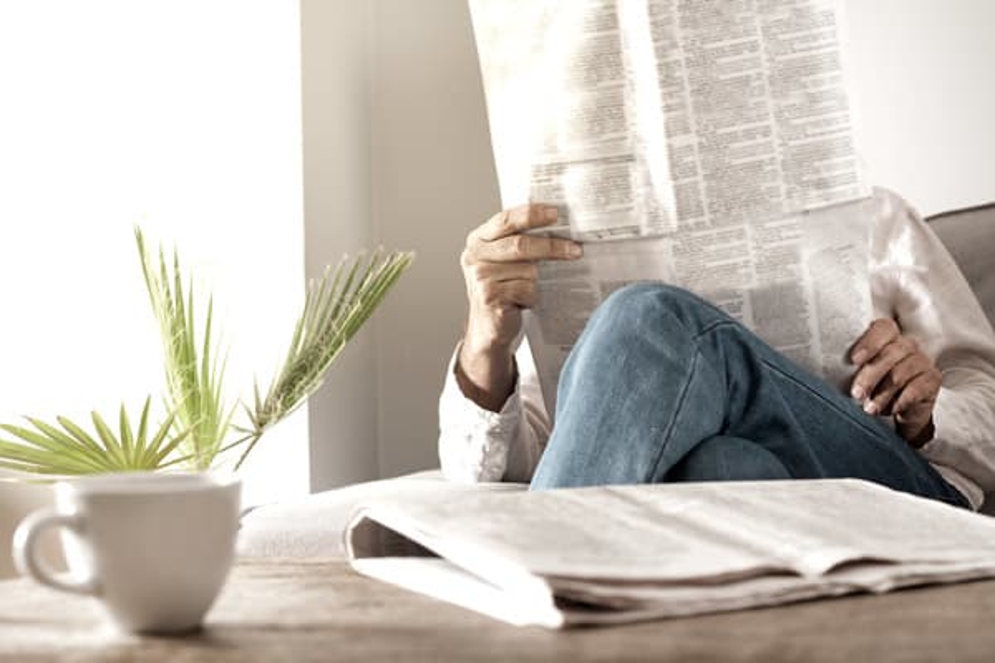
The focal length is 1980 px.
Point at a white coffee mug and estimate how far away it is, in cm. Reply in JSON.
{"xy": [140, 544], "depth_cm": 99.0}
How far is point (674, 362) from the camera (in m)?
1.428
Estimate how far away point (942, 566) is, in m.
1.094
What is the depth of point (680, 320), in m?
1.455
